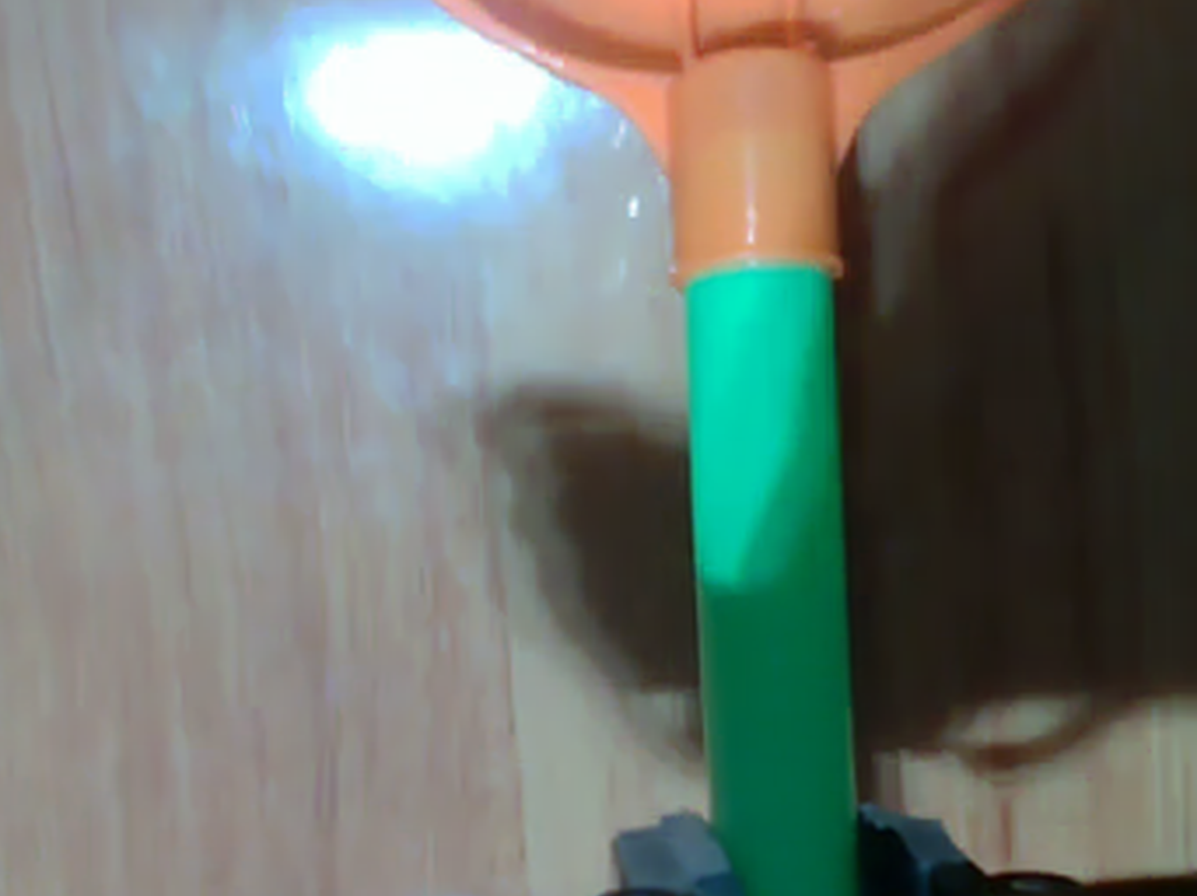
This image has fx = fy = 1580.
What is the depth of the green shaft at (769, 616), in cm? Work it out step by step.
Real span ≈ 1.6 cm
Endpoints: (702, 619), (845, 613)
Span in pixels = √((845 - 702)² + (619 - 613)²) = 143 px
Depth = focal length × real span / span in pixels = 1580 × 1.6 / 143 = 17.7 cm
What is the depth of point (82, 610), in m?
0.275
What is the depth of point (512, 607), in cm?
26.5
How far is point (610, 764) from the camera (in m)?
0.273
